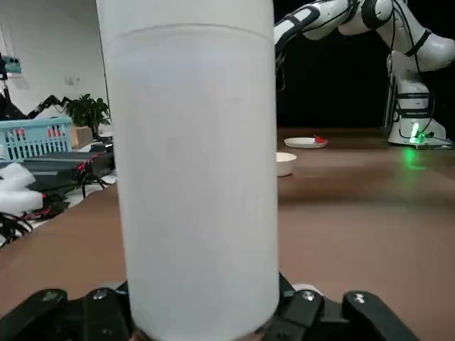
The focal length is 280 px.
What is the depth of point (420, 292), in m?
0.306
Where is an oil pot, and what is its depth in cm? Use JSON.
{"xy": [190, 171], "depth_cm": 7.9}
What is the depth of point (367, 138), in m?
1.311
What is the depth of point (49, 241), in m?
0.444
